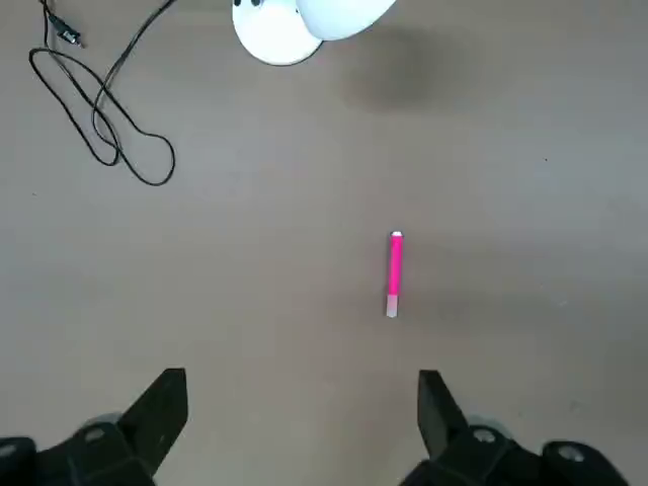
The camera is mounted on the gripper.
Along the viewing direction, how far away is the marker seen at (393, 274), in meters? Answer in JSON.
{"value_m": 0.595}
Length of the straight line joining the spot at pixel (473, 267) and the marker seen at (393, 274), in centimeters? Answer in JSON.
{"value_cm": 12.5}
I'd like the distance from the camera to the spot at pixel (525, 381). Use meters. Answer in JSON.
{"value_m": 0.624}
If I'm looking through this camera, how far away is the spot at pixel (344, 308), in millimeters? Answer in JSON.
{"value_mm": 618}
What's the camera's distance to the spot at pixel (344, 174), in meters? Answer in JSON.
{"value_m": 0.593}
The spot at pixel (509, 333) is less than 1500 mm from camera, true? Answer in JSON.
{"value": true}
